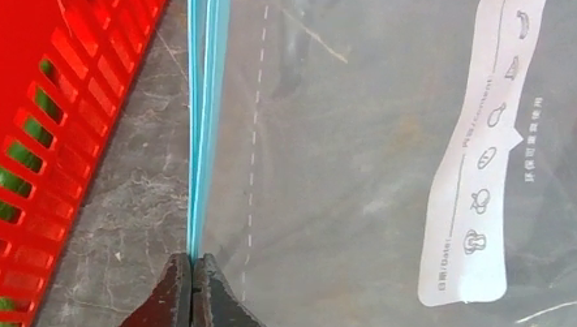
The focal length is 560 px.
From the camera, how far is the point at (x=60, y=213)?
About 332 mm.

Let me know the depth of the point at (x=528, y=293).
About 308 mm.

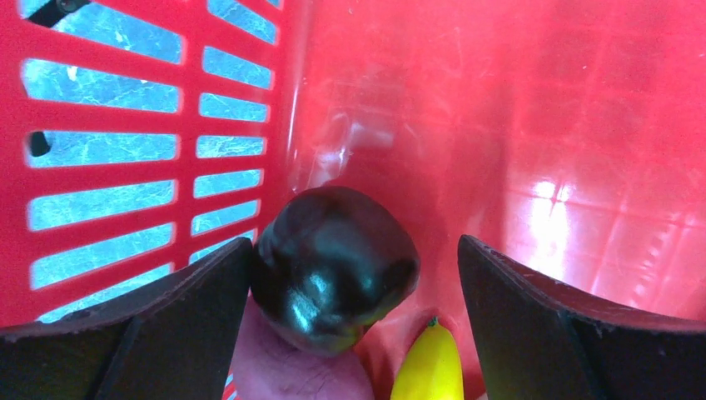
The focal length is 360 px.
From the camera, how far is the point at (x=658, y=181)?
About 139 mm.

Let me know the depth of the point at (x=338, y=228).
About 125 mm.

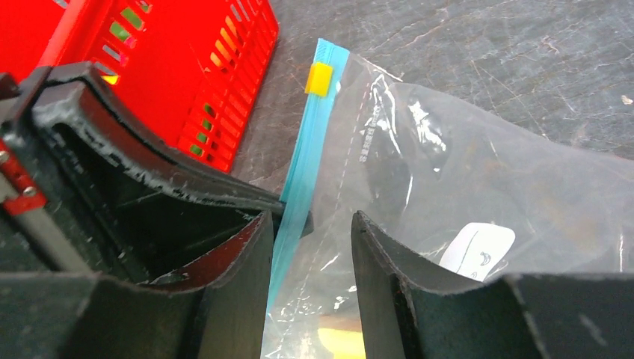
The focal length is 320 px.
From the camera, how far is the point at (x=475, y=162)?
About 315 mm.

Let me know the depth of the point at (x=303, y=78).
About 414 mm.

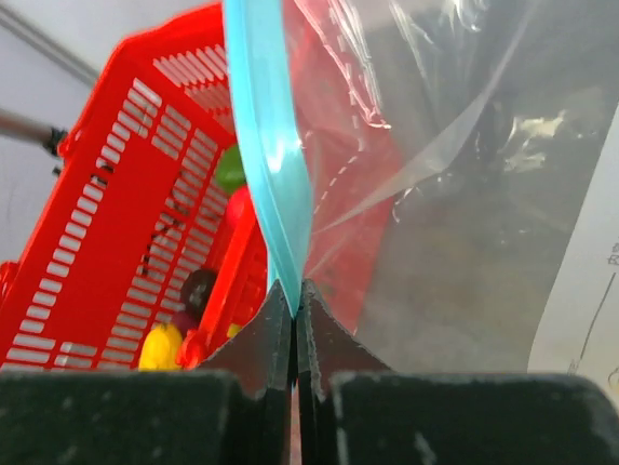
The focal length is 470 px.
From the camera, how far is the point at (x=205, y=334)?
About 291 mm.

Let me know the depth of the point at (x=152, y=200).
About 585 mm.

